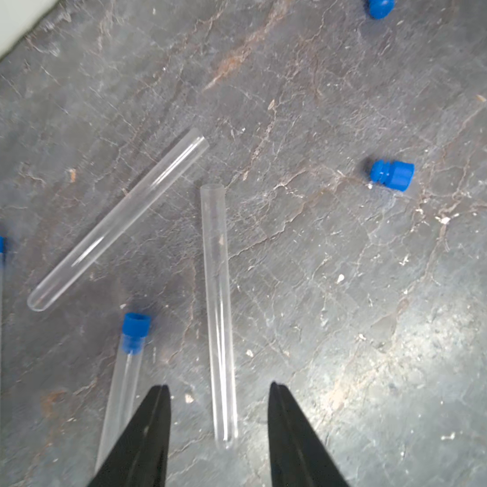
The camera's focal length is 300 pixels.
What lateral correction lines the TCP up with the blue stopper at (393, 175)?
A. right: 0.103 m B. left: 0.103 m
A. right: 0.103 m

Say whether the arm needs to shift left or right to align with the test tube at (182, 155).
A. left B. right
A. left

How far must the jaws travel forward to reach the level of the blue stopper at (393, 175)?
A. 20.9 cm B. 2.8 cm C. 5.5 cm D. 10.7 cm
D. 10.7 cm

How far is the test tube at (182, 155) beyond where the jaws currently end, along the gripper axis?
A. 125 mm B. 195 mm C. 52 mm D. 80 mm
A. 125 mm

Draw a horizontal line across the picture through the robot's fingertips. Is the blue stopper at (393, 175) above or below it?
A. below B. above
B. above

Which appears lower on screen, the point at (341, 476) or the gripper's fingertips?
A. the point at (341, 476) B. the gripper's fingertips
A. the point at (341, 476)

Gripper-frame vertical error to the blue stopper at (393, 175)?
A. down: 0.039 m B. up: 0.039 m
B. up: 0.039 m

